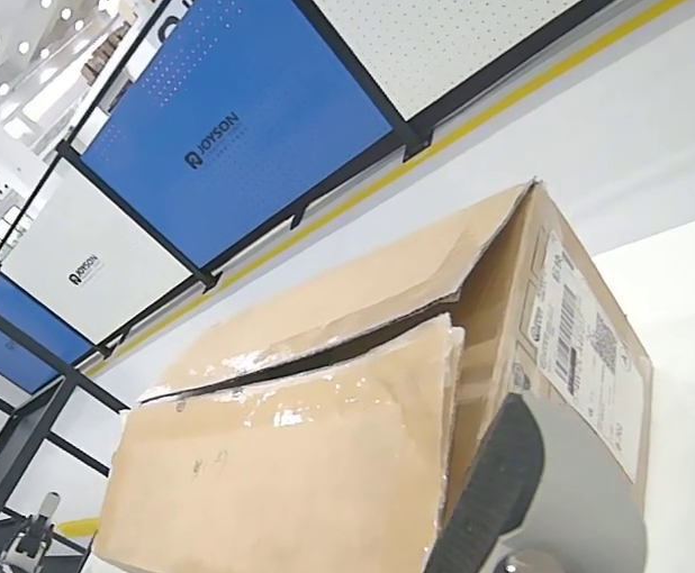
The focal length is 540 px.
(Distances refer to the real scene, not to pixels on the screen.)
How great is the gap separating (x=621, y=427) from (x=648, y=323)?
0.12 m

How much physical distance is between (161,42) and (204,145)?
49.2 centimetres

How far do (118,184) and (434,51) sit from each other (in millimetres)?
1717

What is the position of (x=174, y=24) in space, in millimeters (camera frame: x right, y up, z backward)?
(-734, 1102, -2373)

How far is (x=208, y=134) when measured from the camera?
2.67 m

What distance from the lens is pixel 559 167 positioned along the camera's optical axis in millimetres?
1754

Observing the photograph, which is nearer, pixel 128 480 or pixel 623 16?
pixel 128 480

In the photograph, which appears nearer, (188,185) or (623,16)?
(623,16)

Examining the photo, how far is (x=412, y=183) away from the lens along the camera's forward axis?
91.72 inches

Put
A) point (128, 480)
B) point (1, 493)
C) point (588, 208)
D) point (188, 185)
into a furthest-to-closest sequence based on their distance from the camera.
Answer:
1. point (188, 185)
2. point (588, 208)
3. point (1, 493)
4. point (128, 480)

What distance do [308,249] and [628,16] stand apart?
1.43m

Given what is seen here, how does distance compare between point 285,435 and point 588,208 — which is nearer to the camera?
point 285,435

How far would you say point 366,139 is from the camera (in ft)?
8.56

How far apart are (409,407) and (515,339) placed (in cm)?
6.1

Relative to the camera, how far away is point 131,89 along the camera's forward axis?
2569 mm

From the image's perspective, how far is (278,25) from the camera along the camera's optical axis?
2.32m

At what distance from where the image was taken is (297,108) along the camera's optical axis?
2.55 m

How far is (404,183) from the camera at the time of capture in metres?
2.39

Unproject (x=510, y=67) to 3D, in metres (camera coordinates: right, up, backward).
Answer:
(0.604, 0.816, -2.347)

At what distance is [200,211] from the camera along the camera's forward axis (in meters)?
2.98

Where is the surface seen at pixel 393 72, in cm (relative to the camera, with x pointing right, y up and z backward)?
(16.8, 84.6, -241.3)

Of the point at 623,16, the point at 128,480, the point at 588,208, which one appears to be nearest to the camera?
the point at 128,480

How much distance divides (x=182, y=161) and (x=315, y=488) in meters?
2.77
